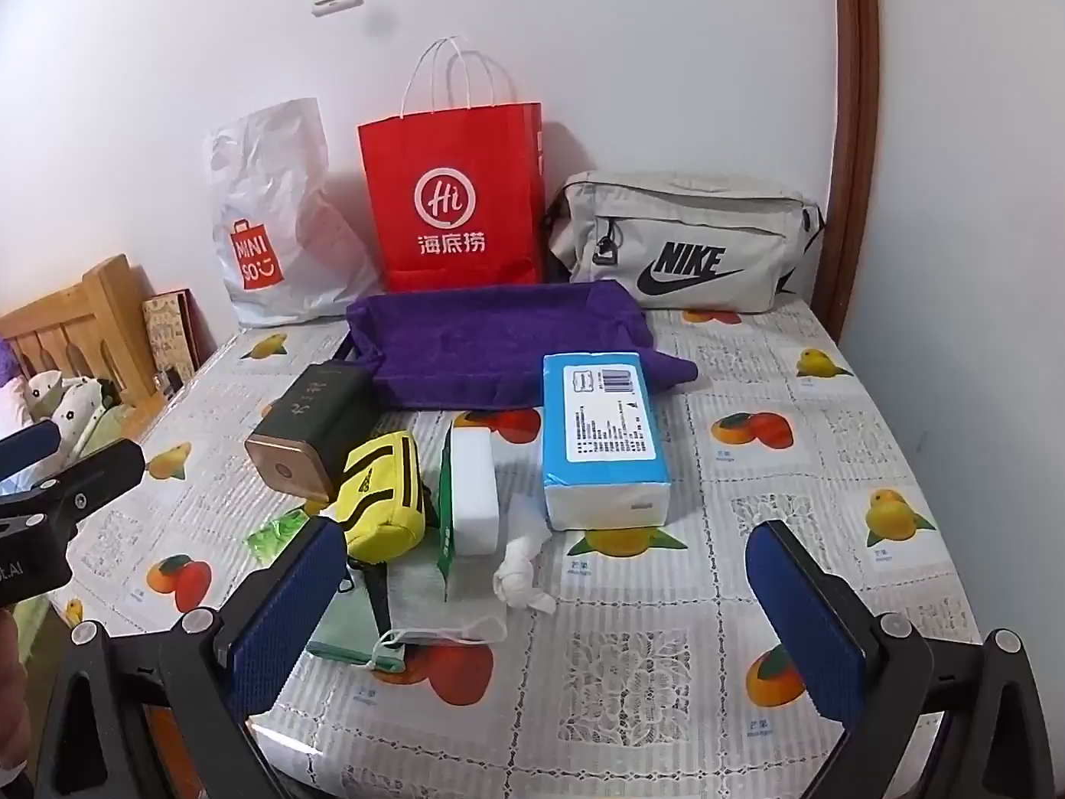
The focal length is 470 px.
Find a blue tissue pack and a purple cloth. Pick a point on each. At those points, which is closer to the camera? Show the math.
Blue tissue pack: pixel (603, 461), depth: about 32.8 cm
Purple cloth: pixel (470, 350), depth: about 55.2 cm
Comparison: 32.8 < 55.2
Closer: blue tissue pack
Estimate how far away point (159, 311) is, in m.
0.79
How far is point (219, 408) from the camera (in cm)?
48.4
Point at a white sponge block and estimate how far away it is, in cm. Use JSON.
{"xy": [475, 495], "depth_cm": 29.8}
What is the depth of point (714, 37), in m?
0.53
